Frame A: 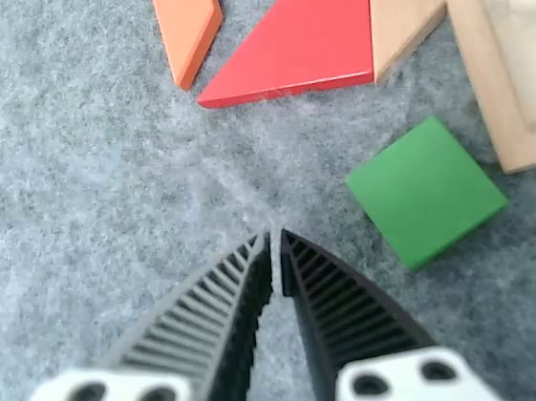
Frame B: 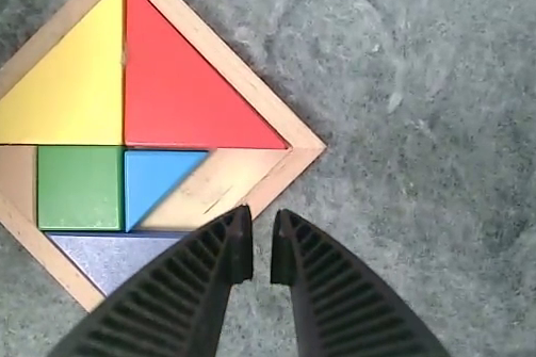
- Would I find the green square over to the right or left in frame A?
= right
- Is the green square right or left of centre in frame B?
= left
